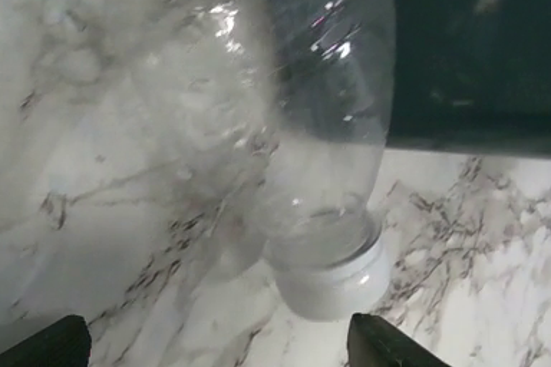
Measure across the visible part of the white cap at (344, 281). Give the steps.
Physical size ≈ 3.1 cm
Edges: (286, 301), (393, 266)
Apparent size = √((393 − 286)² + (301 − 266)²) = 113 px
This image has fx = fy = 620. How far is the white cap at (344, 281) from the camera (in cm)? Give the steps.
Distance = focal length × physical size / apparent size = 620 × 3.1 / 113 = 17.0 cm
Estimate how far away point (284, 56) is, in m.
0.201
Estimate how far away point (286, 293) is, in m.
0.177
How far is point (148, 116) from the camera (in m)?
0.164
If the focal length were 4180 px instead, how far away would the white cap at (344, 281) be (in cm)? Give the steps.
Distance = focal length × physical size / apparent size = 4180 × 3.1 / 113 = 114.7 cm
